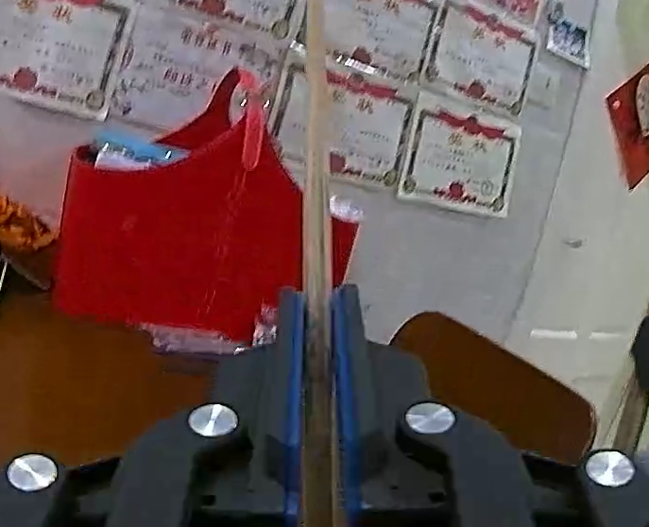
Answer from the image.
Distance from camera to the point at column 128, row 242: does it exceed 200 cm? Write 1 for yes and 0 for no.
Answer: 0
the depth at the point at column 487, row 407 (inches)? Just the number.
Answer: 32.9
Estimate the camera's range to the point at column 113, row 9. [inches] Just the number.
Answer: 31.3
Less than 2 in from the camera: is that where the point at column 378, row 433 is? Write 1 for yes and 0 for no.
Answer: 0
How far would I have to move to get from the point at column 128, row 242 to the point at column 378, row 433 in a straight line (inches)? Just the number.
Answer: 27.5
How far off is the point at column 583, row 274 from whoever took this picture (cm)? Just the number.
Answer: 157.1
